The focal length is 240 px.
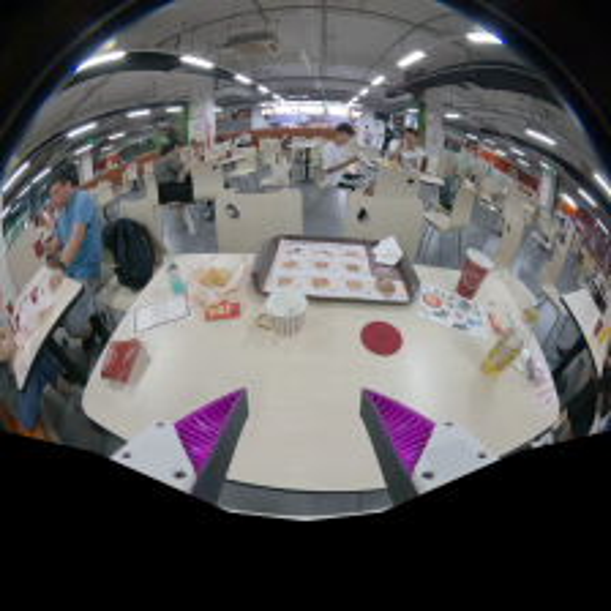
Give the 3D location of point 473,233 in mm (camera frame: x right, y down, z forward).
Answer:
(2647, -1131, 2976)

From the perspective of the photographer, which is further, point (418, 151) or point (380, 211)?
point (418, 151)

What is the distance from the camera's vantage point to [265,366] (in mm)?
421

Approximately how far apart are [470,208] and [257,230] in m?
1.95

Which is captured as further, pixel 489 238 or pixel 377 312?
pixel 489 238

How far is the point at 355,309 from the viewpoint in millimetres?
536

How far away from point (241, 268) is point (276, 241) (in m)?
0.23

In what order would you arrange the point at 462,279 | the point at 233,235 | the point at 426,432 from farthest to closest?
the point at 233,235 > the point at 462,279 > the point at 426,432

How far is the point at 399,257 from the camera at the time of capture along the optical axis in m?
0.65

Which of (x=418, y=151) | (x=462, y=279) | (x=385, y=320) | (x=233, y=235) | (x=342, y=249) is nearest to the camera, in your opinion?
(x=385, y=320)

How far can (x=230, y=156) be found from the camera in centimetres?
242.5

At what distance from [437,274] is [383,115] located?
742.2cm

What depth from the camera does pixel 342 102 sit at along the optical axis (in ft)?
16.43

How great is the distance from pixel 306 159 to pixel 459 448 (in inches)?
185.77

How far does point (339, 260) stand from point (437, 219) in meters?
1.72

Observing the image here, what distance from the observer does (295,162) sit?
14.436ft

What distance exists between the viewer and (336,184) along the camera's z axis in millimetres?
2318

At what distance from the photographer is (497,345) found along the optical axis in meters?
0.37

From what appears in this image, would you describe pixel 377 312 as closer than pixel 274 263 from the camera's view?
Yes

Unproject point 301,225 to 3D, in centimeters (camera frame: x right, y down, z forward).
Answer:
(-2.2, -30.7, 89.1)

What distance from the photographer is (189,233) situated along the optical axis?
8.501ft

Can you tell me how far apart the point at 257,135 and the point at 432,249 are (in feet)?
18.61

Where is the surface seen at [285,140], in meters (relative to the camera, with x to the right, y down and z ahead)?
(-0.576, -4.292, 5.149)
